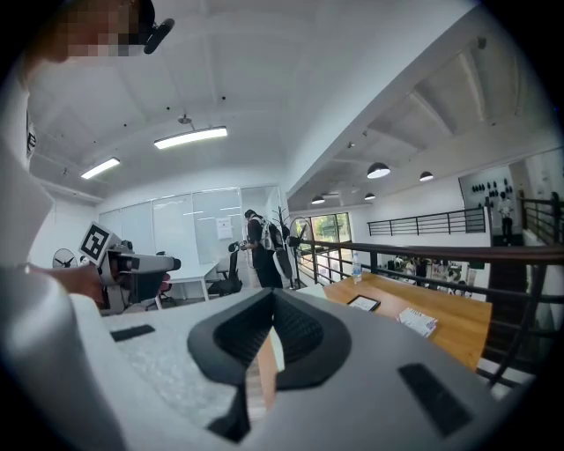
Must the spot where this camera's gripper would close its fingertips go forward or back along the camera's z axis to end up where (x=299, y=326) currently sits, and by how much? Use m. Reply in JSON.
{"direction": "back", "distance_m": 0.035}

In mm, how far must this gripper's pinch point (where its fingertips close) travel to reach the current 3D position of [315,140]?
2043

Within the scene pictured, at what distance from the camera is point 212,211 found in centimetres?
276.5

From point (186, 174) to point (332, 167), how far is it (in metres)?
4.759

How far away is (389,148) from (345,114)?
13.593ft

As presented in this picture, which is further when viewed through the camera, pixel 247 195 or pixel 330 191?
pixel 330 191

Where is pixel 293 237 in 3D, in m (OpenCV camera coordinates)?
(0.291, 0.199, 2.084)

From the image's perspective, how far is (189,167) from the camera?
2.596 m

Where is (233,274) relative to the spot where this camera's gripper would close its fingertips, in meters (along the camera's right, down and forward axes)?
(-0.698, 0.792, 2.033)

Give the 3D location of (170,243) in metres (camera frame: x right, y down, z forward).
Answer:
(-2.310, 0.414, 2.485)

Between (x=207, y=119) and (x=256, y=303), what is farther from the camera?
(x=207, y=119)

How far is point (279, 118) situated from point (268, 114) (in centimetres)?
27.4

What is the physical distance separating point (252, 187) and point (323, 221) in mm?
4837

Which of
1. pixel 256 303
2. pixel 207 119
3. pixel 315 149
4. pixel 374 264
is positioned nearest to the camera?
pixel 256 303

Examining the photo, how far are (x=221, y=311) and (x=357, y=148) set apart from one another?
501.8 centimetres

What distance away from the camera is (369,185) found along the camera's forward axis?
5.450 meters

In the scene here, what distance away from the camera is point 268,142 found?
9.921 ft

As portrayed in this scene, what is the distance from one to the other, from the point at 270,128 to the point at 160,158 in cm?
270.7

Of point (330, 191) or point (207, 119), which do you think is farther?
point (330, 191)

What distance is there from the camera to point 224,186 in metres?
2.797

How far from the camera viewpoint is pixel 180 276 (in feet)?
5.764

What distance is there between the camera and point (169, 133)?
1999mm

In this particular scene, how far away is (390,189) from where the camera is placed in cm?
496.8

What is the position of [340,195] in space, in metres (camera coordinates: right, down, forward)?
(2.874, -1.313, 5.463)

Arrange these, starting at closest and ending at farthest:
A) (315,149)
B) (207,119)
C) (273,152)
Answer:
1. (315,149)
2. (207,119)
3. (273,152)

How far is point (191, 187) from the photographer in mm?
2623

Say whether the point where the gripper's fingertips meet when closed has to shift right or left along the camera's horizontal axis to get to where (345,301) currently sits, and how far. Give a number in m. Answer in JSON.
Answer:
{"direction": "right", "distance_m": 0.429}
